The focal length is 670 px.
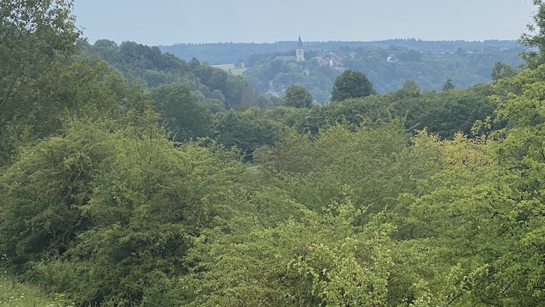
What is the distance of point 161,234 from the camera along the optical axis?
1866cm

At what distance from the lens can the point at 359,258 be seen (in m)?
13.0

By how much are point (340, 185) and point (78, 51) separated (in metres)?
19.0

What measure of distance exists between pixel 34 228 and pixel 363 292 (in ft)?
47.9

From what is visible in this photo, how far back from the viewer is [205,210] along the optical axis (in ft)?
64.1

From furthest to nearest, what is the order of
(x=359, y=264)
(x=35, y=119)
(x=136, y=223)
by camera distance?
(x=35, y=119) > (x=136, y=223) > (x=359, y=264)

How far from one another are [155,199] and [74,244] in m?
4.06

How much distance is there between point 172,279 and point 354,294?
8408mm

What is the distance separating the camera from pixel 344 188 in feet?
58.3

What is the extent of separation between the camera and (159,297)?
17.6 meters

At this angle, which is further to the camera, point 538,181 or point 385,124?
point 385,124

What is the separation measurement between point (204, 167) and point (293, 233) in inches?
273

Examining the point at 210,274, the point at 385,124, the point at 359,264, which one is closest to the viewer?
the point at 359,264

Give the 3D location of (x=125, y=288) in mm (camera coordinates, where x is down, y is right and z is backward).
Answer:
(3692, -4038, -18301)

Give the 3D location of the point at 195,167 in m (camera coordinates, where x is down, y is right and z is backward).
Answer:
(0.44, -2.35, -20.21)

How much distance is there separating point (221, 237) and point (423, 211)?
5.26 meters

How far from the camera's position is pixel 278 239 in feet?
47.8

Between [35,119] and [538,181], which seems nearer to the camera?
[538,181]

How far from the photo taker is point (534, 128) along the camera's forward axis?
13.3 m

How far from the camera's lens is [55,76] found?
106 ft

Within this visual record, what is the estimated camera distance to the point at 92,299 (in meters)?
18.1

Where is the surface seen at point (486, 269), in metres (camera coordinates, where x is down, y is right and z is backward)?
(1.87, 3.45, -10.94)

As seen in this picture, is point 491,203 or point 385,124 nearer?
point 491,203
